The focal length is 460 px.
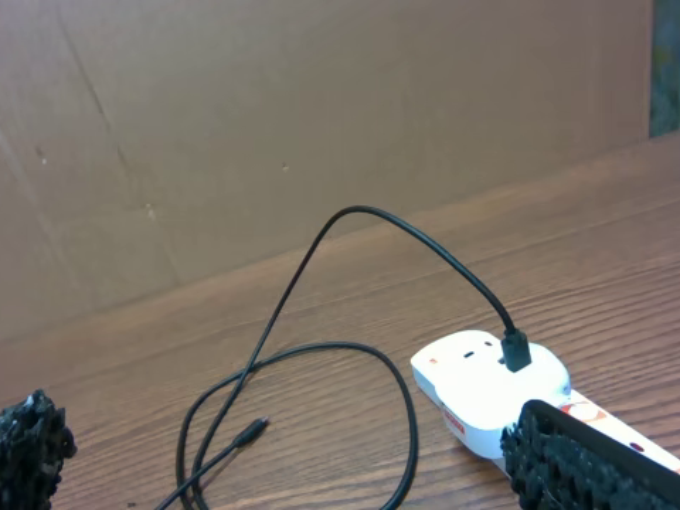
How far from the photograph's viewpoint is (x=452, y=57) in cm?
58.1

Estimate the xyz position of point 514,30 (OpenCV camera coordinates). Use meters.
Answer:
(0.212, -0.274, 0.579)

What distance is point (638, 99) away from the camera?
635 mm

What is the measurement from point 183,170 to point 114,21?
19.0 cm

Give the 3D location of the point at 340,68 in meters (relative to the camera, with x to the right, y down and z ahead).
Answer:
(0.000, -0.230, 0.568)

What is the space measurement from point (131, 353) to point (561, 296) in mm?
452

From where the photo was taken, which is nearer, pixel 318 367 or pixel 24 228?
pixel 318 367

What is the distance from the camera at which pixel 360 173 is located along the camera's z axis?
62.2 cm

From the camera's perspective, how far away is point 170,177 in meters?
0.59

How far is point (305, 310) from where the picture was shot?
1.642 feet

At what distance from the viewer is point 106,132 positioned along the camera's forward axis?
55.7cm

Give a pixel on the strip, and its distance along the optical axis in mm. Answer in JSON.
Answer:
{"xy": [483, 394], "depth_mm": 269}

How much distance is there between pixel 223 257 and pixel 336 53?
1.010 feet

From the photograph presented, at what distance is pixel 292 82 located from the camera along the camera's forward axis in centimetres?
56.7

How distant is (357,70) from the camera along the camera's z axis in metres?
0.57

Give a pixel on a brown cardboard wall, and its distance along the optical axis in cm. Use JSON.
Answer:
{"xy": [271, 128], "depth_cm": 58.4}

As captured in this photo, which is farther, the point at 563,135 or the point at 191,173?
the point at 563,135

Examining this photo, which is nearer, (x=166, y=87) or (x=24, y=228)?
(x=166, y=87)

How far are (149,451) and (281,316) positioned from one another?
191 millimetres
